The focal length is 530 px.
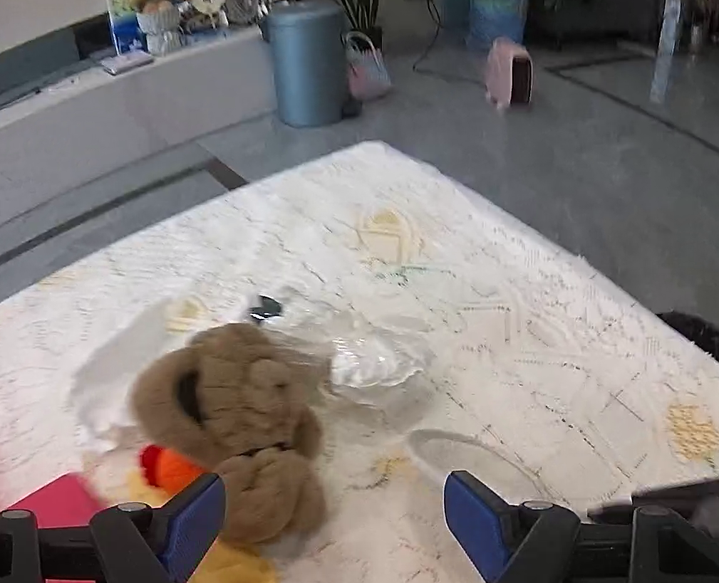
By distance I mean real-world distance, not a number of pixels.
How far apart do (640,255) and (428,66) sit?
1.43m

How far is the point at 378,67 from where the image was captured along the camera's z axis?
186.3 centimetres

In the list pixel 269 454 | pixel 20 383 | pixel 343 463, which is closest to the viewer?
pixel 269 454

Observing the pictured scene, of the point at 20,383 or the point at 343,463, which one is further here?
the point at 20,383

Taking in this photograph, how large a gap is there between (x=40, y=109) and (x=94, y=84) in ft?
0.62

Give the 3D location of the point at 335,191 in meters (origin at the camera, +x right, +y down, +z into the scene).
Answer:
(-0.026, -0.112, 0.588)

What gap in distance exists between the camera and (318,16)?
1.52 m

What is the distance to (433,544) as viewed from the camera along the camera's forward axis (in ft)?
0.94

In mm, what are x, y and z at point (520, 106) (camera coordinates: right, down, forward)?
(608, -712, 1872)

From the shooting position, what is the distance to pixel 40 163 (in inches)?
56.17

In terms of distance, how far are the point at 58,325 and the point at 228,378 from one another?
0.26 m

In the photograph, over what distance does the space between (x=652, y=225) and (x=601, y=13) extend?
6.572ft

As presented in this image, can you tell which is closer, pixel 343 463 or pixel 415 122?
pixel 343 463

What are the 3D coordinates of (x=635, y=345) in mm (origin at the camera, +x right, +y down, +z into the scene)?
(229, 39, 396)

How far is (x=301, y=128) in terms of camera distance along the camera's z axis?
1748mm

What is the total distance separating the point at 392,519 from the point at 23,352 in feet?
1.19

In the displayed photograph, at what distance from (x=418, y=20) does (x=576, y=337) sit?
2.36m

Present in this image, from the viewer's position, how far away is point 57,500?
0.19m

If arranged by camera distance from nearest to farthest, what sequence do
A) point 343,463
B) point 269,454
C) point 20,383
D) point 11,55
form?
1. point 269,454
2. point 343,463
3. point 20,383
4. point 11,55

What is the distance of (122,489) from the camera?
1.035 feet

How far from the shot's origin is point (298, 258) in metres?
0.50

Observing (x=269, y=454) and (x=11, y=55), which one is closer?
(x=269, y=454)

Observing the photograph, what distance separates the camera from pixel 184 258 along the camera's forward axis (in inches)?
20.05
